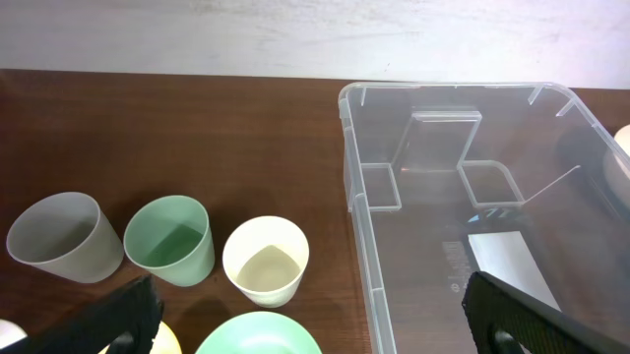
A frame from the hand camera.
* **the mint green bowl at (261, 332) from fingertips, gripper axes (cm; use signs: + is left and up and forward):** [+5, -20, +14]
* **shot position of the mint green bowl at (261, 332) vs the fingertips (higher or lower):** lower
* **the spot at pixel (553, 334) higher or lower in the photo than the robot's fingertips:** lower
